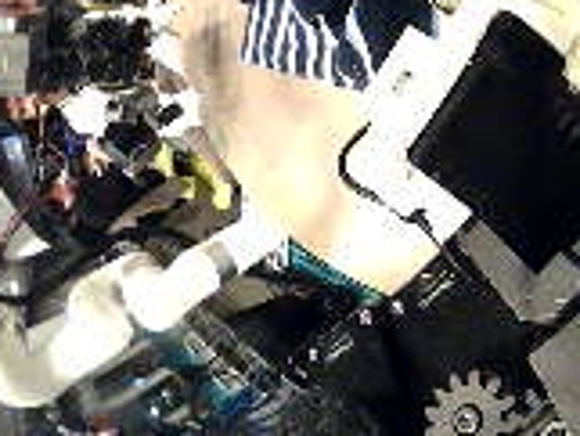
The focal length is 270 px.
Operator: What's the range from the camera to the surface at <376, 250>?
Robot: The camera is 0.363 m from the surface at <376, 250>.
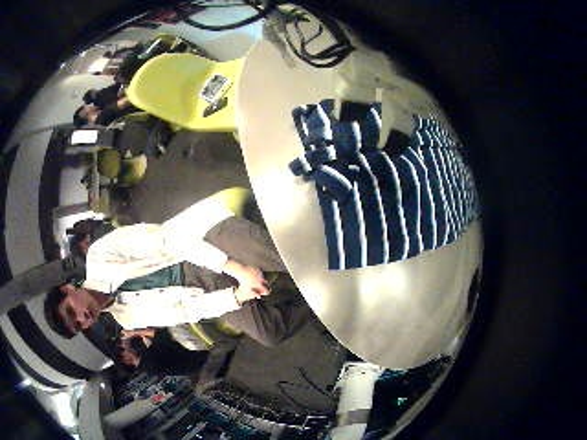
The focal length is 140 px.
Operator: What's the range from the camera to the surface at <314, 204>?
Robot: The camera is 0.151 m from the surface at <314, 204>.
